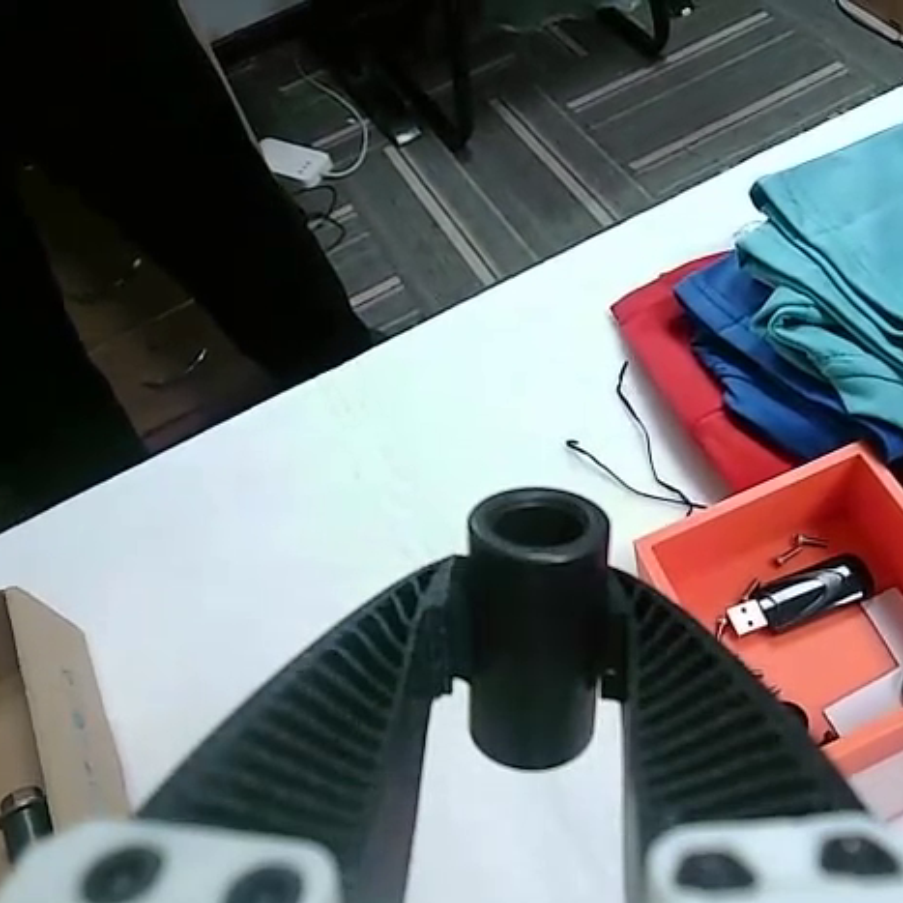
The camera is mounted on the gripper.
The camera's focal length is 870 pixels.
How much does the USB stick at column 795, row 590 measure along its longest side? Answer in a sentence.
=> The real-world length of the USB stick at column 795, row 590 comes to approximately 2.3 in.
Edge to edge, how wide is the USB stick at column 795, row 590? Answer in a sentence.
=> To fit around the USB stick at column 795, row 590, the fingers should spread 0.7 in.
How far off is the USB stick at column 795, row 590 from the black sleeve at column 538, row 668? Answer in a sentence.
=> A straight line from the black sleeve at column 538, row 668 to the USB stick at column 795, row 590 would be 9.2 in long.
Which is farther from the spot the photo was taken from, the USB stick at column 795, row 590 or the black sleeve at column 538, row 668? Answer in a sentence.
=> Between the USB stick at column 795, row 590 and the black sleeve at column 538, row 668, the greater distance from the camera belongs to the USB stick.
